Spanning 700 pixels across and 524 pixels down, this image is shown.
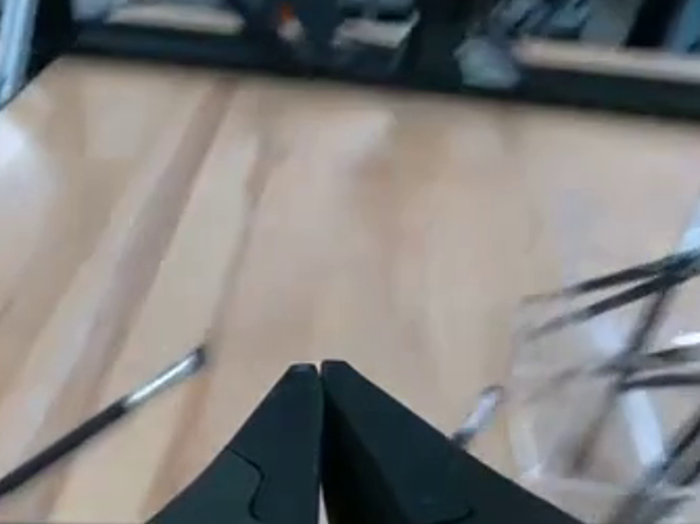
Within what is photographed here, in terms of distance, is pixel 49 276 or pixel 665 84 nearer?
pixel 49 276

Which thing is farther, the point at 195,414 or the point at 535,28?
the point at 535,28

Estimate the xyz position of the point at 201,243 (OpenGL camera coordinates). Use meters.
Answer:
(-0.093, 0.012, -0.414)

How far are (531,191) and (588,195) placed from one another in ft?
0.136

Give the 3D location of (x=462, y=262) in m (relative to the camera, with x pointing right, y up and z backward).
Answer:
(0.068, 0.000, -0.436)

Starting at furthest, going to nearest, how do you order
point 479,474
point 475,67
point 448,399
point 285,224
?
1. point 475,67
2. point 285,224
3. point 448,399
4. point 479,474

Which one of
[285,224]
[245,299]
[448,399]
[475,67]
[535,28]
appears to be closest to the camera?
[448,399]

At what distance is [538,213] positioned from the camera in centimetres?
49.5

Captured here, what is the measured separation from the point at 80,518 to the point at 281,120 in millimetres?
381

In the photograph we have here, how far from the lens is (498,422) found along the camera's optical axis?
333 mm

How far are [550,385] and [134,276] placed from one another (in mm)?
232

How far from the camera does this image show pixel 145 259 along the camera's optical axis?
0.392 metres

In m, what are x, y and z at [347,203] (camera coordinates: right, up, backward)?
(-0.003, 0.040, -0.471)

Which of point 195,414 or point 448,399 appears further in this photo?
point 448,399

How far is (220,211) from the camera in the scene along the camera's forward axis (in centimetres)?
44.3

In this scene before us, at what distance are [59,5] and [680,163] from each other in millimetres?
551

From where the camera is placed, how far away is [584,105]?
25.27 inches

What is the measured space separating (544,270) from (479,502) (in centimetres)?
39.1

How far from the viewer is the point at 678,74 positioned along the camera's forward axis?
70.9 centimetres

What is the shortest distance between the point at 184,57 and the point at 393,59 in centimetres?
19.4

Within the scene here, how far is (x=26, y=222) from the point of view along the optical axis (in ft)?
1.324

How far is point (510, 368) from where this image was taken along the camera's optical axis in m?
0.365

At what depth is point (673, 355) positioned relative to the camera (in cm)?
39.3
